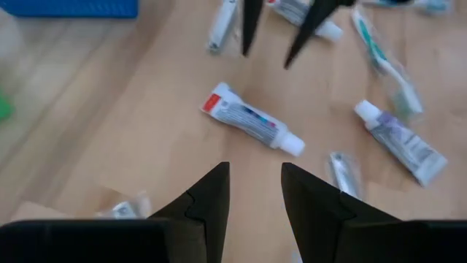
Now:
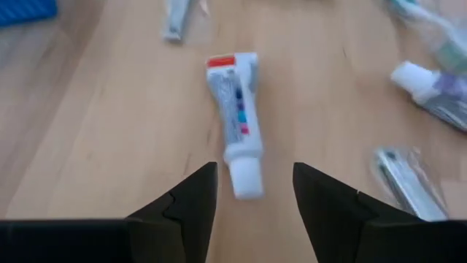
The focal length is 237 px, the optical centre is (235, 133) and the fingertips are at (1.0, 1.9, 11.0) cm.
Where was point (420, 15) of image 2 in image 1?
[387, 69]
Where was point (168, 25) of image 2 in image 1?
[210, 40]
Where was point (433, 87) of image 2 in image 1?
[376, 119]
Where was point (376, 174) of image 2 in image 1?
[326, 168]
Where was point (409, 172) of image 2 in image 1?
[348, 169]
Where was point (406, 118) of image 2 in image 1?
[357, 139]
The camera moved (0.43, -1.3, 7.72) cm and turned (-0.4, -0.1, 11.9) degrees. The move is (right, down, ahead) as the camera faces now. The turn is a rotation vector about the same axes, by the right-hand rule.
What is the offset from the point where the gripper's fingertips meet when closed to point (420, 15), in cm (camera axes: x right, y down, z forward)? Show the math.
In image 1: (387, 69)
Lens distortion: small
Without the rotation = (387, 69) rotated by (0.4, 0.1, -11.9) degrees = (371, 37)
Shift in x = 371 - 420 = -49 px
Pixels from centre = 371 - 235 = 136 px
Depth = (focal length · move right - pixels from centre · move ahead) / shift = (237 · 0.43 - 136 · 7.72) / (-49) = (101.91 - 1049.92) / (-49) = -948.01 / (-49) = 19.3 cm
Right of the camera ≈ 15.3 cm
Down from the camera ≈ -9.7 cm
From the fingertips = (right, down, depth) - fingertips = (15.3, -9.7, 19.3) - (1.0, 1.9, 11.0) = (14.3, -11.6, 8.3) cm
Is that point where the fingertips would close? no
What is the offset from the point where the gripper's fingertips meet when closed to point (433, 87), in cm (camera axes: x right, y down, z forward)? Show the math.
In image 1: (376, 119)
Lens distortion: small
Without the rotation = (376, 119) rotated by (0.4, 0.1, -11.9) degrees = (371, 88)
Shift in x = 371 - 433 = -62 px
Pixels from centre = 371 - 235 = 136 px
Depth = (focal length · move right - pixels from centre · move ahead) / shift = (237 · 0.43 - 136 · 7.72) / (-62) = (101.91 - 1049.92) / (-62) = -948.01 / (-62) = 15.3 cm
Right of the camera = (x - centre x) · depth / focal length = (433 - 235) · 15.3 / 237 = 12.8 cm
Down from the camera = (y - centre y) · depth / focal length = (87 - 133) · 15.3 / 237 = -3.0 cm
From the fingertips = (right, down, depth) - fingertips = (12.8, -3.0, 15.3) - (1.0, 1.9, 11.0) = (11.8, -4.9, 4.3) cm
Is that point where the fingertips would close? no
